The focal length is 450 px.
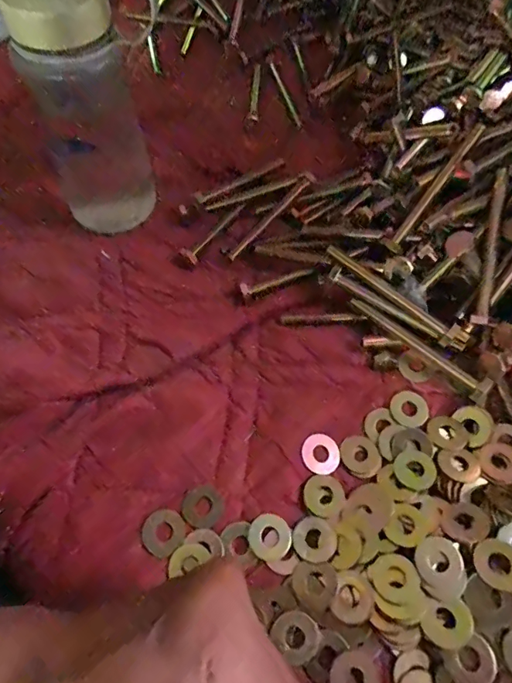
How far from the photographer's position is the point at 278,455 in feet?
0.95

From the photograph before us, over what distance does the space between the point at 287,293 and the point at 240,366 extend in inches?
2.67

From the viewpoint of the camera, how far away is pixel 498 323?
0.31 m

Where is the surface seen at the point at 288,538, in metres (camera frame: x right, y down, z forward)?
(0.019, 0.113, 0.264)

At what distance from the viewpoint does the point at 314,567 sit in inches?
10.10

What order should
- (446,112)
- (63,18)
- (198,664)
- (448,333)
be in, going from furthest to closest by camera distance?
(446,112), (448,333), (63,18), (198,664)

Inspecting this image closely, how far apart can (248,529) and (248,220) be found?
0.23 metres

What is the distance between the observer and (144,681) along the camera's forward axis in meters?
0.15

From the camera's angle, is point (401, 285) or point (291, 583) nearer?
point (291, 583)

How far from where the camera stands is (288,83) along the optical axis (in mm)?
470

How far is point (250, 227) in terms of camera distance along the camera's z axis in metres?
0.37

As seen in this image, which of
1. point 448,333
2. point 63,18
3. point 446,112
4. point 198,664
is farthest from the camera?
point 446,112

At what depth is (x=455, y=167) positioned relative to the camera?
319 millimetres

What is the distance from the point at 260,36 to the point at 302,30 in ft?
0.16

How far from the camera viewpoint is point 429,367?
1.036 feet

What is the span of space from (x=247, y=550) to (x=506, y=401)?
0.19 metres

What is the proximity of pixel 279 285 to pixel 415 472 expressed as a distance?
0.16 metres

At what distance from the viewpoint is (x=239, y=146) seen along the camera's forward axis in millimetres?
428

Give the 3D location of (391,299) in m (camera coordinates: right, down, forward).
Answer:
(0.097, -0.030, 0.325)

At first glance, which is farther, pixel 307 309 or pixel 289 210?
pixel 289 210

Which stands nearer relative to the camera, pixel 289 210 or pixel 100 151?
pixel 100 151

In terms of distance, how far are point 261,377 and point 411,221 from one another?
158 millimetres

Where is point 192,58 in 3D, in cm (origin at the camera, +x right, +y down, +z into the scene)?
(-7.0, -31.0, 48.1)
